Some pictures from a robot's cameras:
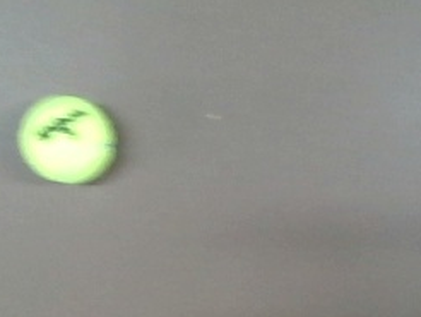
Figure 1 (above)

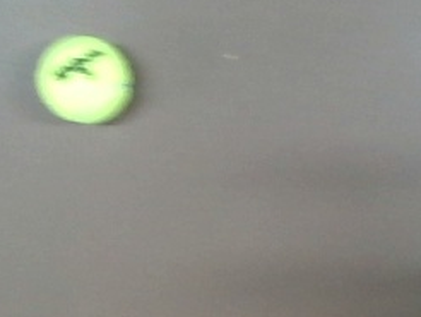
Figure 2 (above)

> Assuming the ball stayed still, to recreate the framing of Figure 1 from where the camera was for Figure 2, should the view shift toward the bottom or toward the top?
toward the top
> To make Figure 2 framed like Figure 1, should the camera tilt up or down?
up
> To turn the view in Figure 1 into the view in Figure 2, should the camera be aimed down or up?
down
